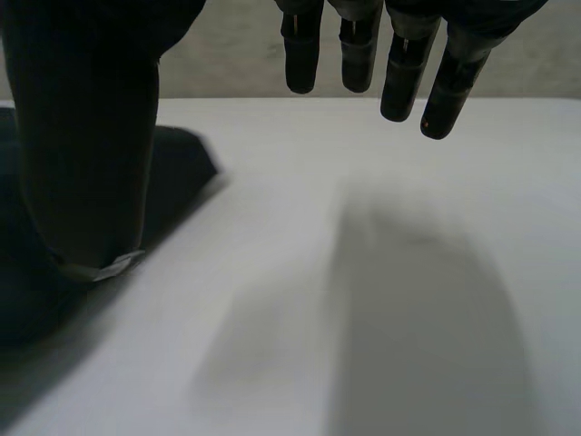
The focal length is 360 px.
### Pixel (381, 31) — depth?
50.8 cm.

### More than 8 cm between the camera and pixel (313, 35)?
Yes.

### What's the range from the camera to pixel (459, 201)?
25.8 cm.

### What's the spatial distance between pixel (95, 400) and pixel (313, 35)?
16.5 cm.

### How far off is pixel (162, 217) from whoever took this picture?
24.6 cm.

### Can you tell me whether pixel (269, 185) or pixel (397, 116) is closer to the camera?
Pixel (397, 116).

### For the log: distance between pixel (397, 116) and pixel (162, 217)?
16.9 cm.

### From this vantage point, how far off is pixel (95, 400)?
14.1 cm.

